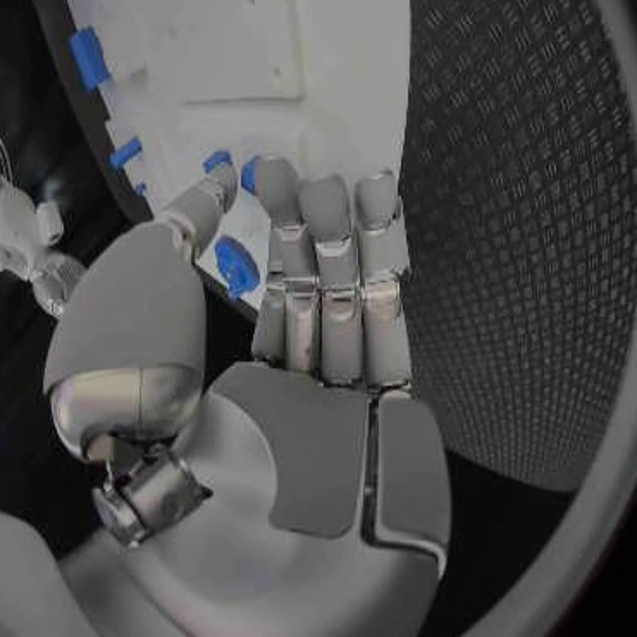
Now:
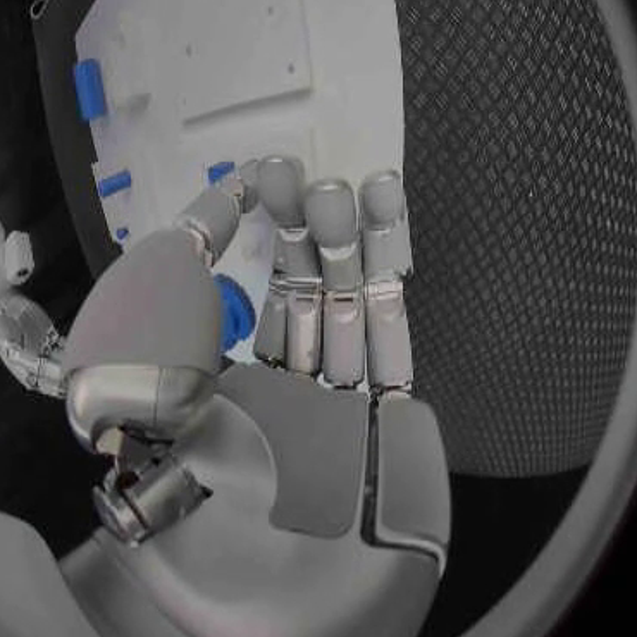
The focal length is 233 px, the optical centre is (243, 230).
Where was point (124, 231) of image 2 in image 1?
[143, 187]
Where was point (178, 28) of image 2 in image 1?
[160, 8]
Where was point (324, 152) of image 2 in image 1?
[316, 157]
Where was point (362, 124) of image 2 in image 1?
[357, 138]
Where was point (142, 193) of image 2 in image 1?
[153, 160]
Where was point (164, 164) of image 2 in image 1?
[169, 136]
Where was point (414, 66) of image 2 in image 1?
[425, 82]
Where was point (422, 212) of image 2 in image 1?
[414, 233]
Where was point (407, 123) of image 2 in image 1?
[408, 144]
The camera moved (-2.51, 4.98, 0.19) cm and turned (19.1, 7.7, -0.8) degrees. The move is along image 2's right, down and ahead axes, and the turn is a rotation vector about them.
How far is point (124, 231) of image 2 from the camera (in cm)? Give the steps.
Same point in image 1: (143, 187)
Lens distortion: too large to triangulate
Depth by eye ~ 28.7 cm
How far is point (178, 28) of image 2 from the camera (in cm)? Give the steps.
Same point in image 1: (160, 8)
Lens distortion: too large to triangulate
Depth by eye ~ 15.5 cm
